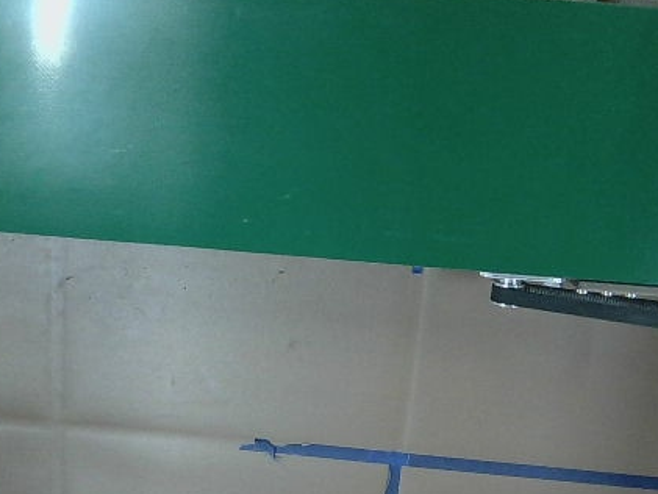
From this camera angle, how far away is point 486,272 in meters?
0.412

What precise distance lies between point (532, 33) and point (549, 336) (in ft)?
0.687

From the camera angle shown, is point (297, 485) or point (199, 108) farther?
point (297, 485)

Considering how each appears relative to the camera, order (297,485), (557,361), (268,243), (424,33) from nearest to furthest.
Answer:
(424,33) → (268,243) → (557,361) → (297,485)

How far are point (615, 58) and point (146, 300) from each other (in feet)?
1.093

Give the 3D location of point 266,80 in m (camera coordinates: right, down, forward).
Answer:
(-0.034, -0.090, 0.397)

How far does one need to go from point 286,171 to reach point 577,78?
16.6cm

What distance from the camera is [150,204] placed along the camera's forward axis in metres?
0.415

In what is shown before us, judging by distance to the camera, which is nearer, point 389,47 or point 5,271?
point 389,47

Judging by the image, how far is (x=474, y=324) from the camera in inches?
19.32

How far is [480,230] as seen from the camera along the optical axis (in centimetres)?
40.6

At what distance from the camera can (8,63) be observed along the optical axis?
0.404 meters

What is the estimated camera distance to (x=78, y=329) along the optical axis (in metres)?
0.510

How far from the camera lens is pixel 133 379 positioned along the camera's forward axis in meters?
0.515

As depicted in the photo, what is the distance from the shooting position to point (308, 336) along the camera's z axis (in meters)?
0.501

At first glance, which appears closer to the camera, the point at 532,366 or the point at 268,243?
the point at 268,243

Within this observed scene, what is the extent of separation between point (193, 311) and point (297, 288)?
7.5 centimetres

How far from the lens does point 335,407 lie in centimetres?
51.0

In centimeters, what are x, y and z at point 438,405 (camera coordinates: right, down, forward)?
(7.7, 11.2, 50.5)

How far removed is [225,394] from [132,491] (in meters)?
0.107

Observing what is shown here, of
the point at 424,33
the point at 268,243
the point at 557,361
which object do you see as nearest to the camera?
the point at 424,33

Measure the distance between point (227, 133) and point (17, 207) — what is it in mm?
128

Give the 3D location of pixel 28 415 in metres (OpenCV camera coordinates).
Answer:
(-0.216, 0.121, 0.526)
